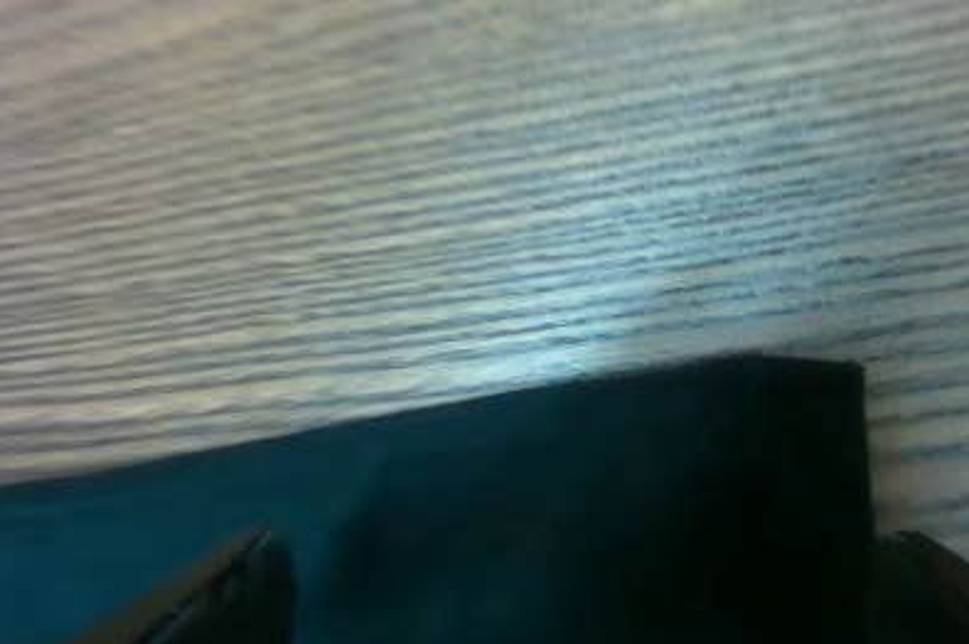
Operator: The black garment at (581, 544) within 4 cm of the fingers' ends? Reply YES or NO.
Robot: YES
